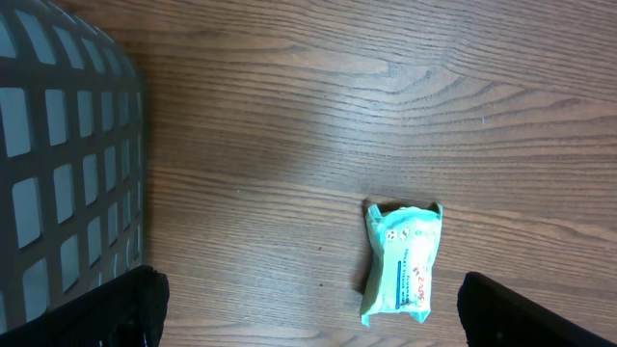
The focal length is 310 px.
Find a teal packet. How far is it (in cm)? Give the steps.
Pixel: (403, 229)
Opposite edges: (398, 311), (404, 207)
Apparent size = √((404 − 398)² + (311 − 207)²) = 104 px
Physical size ≈ 10.1 cm
Distance = focal length × physical size / apparent size = 310 × 10.1 / 104 = 30.1 cm
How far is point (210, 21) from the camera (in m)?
0.257
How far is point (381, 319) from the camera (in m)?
0.341
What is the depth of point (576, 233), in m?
0.323
